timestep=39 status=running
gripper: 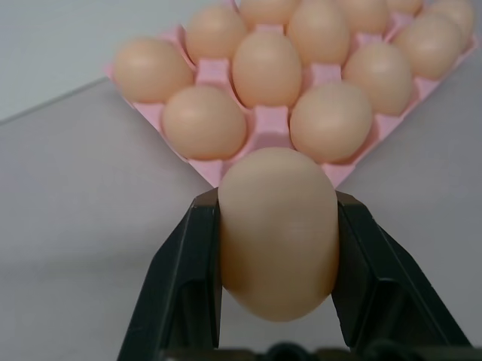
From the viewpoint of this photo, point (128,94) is 15.6 cm away.
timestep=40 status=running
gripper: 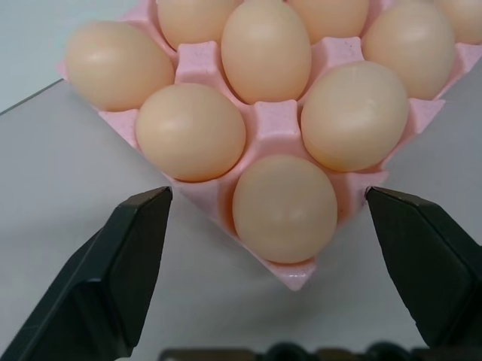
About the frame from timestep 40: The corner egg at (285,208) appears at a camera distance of 9.1 cm.
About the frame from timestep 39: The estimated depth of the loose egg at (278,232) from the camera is 7.4 cm.
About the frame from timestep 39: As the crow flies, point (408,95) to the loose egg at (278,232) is 13.6 cm.
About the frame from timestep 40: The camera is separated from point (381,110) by 9.9 cm.
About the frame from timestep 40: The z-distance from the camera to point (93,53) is 11.0 cm.
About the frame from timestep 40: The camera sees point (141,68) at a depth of 11.5 cm.
